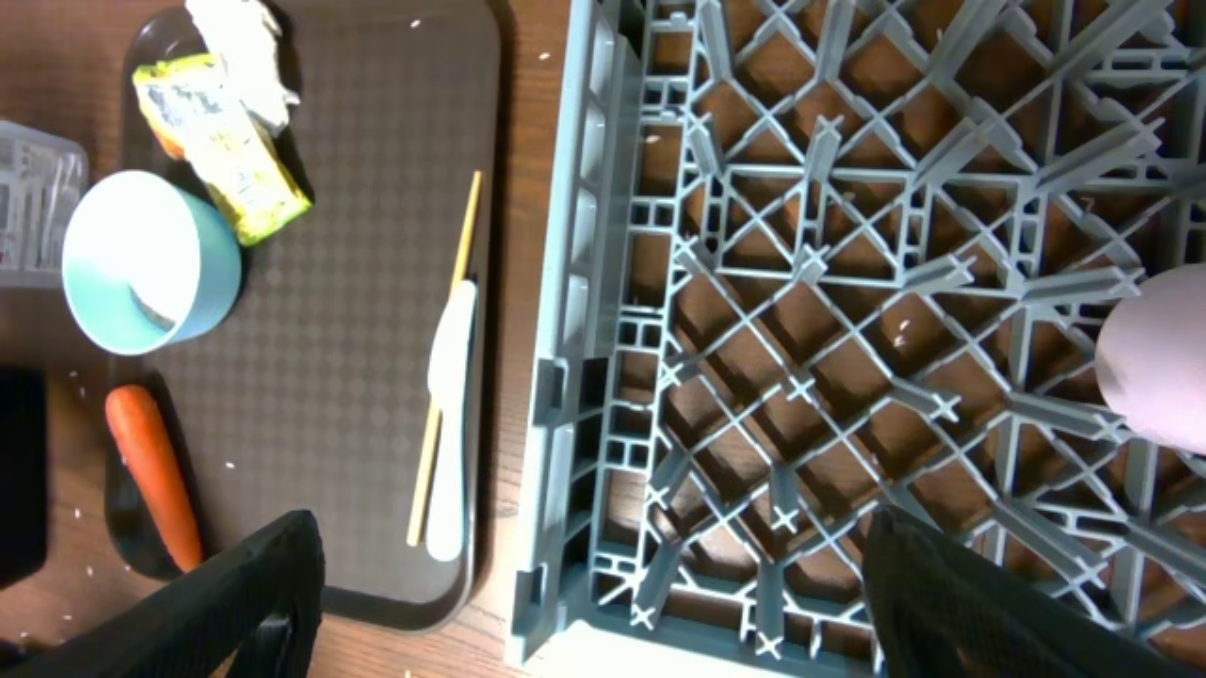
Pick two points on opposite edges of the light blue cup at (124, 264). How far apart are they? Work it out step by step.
True size ≈ 12.0 cm
Edges: (64, 285), (230, 230)
Size in the image = √((230 - 64)² + (285 - 230)²) = 175 px
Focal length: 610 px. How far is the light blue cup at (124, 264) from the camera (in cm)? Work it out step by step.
Depth = focal length · true size / size in the image = 610 · 12.0 / 175 = 41.8 cm
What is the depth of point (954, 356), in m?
0.30
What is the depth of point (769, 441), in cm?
33.6
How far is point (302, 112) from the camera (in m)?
0.41
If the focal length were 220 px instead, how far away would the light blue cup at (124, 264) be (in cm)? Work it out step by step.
Depth = focal length · true size / size in the image = 220 · 12.0 / 175 = 15.1 cm
